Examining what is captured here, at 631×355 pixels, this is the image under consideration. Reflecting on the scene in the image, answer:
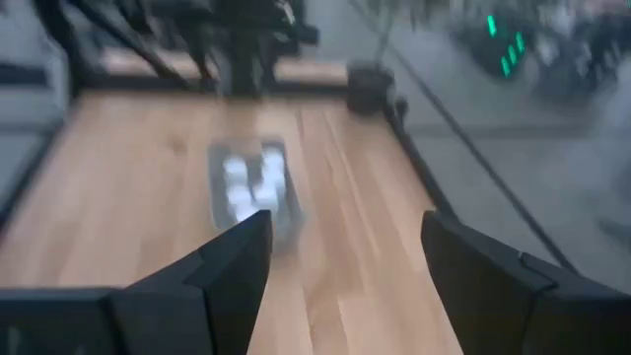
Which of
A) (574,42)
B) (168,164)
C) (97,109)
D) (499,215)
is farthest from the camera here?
(574,42)

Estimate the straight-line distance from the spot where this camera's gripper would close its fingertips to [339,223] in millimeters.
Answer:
468

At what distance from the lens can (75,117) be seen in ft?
2.163

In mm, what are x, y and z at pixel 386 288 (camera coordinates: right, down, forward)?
(113, 173, 495)

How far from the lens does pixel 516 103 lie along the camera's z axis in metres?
2.982

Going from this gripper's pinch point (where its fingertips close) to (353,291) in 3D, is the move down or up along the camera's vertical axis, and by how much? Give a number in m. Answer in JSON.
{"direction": "down", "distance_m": 0.155}

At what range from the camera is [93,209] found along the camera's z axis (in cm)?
51.1

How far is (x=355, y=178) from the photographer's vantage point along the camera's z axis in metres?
0.659

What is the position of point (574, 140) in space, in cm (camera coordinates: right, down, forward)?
(217.8, -30.3, 264.9)

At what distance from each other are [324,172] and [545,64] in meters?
3.500

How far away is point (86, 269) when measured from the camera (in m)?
0.443

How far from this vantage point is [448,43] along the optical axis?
3809mm

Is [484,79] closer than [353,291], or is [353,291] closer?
[353,291]

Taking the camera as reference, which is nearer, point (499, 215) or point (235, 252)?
point (235, 252)

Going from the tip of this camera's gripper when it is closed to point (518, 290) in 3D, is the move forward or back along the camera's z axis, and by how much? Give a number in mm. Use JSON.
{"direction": "back", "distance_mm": 48}

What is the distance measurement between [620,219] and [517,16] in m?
2.139

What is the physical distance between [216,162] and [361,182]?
0.936 feet

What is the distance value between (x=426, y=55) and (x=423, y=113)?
4.010 feet

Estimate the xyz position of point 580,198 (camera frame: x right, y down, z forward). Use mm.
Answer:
(1778, 147, 2114)

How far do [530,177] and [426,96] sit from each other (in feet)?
3.531

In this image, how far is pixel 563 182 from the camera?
2210 mm

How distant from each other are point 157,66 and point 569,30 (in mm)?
3671

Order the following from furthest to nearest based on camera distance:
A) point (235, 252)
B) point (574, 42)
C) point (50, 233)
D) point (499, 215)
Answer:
point (574, 42)
point (499, 215)
point (50, 233)
point (235, 252)

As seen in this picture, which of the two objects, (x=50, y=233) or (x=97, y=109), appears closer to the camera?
(x=50, y=233)

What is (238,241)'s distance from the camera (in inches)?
3.17

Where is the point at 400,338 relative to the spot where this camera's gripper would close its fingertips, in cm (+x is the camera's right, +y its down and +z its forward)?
(11.1, 20.8, 33.5)

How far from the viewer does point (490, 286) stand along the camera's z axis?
0.229 feet
